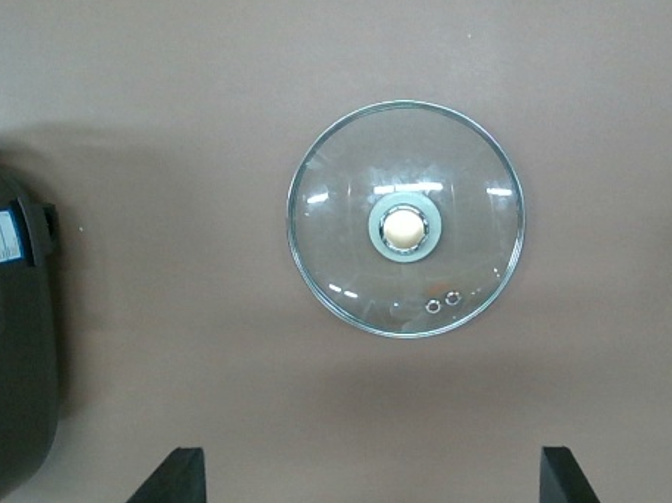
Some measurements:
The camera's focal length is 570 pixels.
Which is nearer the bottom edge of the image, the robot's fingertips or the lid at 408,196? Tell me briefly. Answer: The robot's fingertips are nearer the bottom of the image than the lid at 408,196.
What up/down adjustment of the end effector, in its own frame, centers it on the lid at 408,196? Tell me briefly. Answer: The gripper should go 0.076 m up.
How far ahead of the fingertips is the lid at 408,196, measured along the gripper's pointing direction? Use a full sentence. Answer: In the pointing direction, the distance still to close between the jaws and the lid at 408,196 is 0.400 m.
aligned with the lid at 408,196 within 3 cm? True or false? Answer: False.
